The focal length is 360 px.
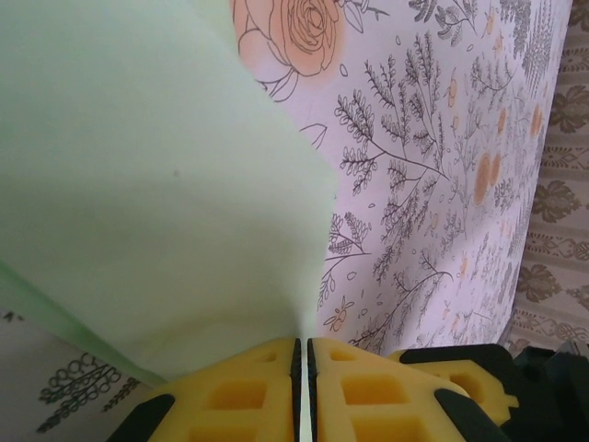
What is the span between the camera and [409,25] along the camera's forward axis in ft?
0.440

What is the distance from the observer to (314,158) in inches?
3.81

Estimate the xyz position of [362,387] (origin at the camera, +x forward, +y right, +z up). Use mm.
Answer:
(71, 13, -33)

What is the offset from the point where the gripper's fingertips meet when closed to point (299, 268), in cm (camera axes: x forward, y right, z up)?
(0.0, -0.1, 2.2)

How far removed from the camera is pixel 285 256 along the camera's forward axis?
0.088 metres

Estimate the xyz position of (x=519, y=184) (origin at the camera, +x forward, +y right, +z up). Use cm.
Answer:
(40.8, 25.5, 4.2)

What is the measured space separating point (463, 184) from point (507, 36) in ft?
0.375

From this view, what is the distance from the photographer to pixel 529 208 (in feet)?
1.726

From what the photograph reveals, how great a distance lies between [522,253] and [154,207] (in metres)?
0.658

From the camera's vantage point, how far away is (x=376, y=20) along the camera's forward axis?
0.116m

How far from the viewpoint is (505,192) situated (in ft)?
1.153

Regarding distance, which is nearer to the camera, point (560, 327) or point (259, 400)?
point (259, 400)

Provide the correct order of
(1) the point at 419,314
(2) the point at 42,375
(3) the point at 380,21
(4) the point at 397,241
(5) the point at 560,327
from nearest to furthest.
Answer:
(2) the point at 42,375 → (3) the point at 380,21 → (4) the point at 397,241 → (1) the point at 419,314 → (5) the point at 560,327

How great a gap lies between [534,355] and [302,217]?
125 mm

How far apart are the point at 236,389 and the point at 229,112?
5.6 centimetres

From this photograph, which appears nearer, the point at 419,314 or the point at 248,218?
the point at 248,218

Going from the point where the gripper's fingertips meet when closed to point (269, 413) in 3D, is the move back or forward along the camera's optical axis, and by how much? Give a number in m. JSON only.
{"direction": "back", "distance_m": 0.036}

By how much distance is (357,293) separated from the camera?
140mm

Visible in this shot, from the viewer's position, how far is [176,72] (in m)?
0.064

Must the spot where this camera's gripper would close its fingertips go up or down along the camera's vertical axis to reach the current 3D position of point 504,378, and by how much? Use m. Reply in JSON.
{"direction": "down", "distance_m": 0.020}

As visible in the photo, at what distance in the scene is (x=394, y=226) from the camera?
0.156m

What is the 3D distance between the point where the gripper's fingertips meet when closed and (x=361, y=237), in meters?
0.055

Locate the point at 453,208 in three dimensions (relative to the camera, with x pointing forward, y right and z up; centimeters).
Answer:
(22.1, 9.6, 0.8)

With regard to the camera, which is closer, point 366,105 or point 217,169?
point 217,169

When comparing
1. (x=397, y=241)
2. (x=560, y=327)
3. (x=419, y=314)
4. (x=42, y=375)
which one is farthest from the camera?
(x=560, y=327)

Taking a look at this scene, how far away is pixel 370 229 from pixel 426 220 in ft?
0.205

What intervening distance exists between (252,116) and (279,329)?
5.3 cm
